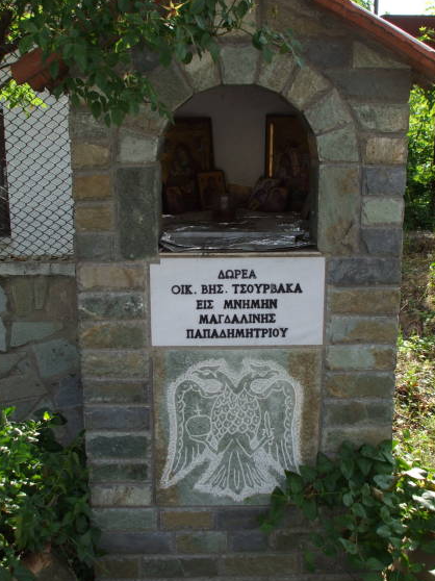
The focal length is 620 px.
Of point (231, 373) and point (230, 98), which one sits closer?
point (231, 373)

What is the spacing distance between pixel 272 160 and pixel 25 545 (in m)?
2.37

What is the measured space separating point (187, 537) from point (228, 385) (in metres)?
0.74

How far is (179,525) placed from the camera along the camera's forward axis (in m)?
2.79

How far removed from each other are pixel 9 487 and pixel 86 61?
5.65 ft

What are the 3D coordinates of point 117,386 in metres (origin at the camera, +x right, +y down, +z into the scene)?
(-0.43, 0.41, 2.64)

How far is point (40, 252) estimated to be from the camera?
514 centimetres

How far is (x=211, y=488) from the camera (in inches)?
108

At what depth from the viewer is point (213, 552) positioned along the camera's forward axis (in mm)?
2819

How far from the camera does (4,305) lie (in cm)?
375

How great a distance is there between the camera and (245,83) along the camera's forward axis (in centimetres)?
238

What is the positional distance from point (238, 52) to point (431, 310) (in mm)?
4186

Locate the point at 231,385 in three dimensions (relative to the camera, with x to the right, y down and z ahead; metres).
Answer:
(0.06, 0.41, 2.65)

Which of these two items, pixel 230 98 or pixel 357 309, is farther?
pixel 230 98

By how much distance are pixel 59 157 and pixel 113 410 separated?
3387 mm

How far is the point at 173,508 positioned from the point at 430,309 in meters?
3.91

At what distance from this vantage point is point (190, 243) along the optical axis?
2.72m

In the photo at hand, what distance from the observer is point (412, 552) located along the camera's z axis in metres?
2.68

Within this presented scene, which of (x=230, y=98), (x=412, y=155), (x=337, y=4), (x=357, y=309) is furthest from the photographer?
(x=412, y=155)

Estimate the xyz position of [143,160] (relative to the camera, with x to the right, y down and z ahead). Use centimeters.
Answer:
(-29, -51, 242)

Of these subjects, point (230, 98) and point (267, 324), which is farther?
point (230, 98)

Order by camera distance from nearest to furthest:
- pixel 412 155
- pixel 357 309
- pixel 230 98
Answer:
pixel 357 309 < pixel 230 98 < pixel 412 155

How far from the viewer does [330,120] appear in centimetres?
239
